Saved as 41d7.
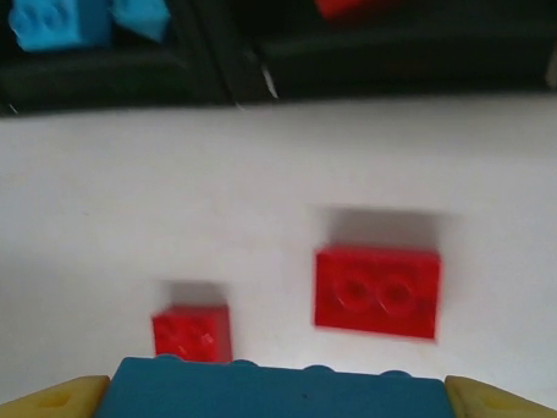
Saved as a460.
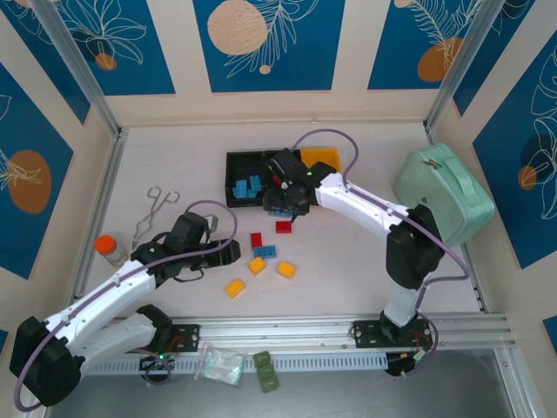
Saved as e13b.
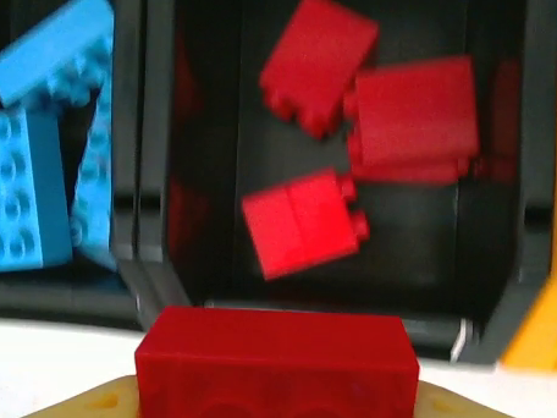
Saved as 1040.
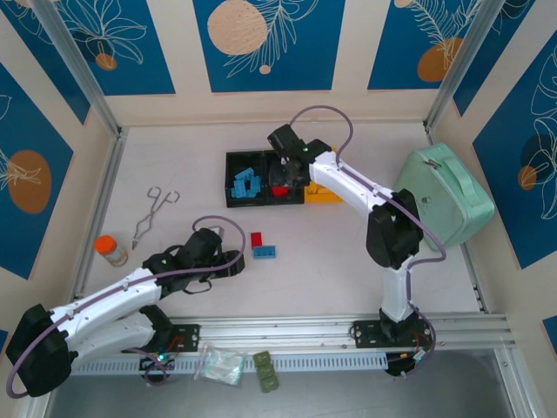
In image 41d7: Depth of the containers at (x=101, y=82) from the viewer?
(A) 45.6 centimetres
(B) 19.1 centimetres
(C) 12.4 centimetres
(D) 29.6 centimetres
(B)
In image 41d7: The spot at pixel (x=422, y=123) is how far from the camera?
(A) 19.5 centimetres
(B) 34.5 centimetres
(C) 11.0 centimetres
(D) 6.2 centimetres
(A)
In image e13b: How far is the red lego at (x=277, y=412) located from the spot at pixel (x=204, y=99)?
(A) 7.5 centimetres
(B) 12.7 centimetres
(B)
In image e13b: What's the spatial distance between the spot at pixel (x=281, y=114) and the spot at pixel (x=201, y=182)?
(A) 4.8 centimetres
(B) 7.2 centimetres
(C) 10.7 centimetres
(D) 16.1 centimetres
(A)
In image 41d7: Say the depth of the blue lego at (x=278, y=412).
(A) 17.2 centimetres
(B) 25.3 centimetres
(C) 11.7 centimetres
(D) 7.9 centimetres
(D)
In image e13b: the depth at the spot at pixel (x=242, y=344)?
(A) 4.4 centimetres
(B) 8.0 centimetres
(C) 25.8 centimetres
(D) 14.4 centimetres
(B)
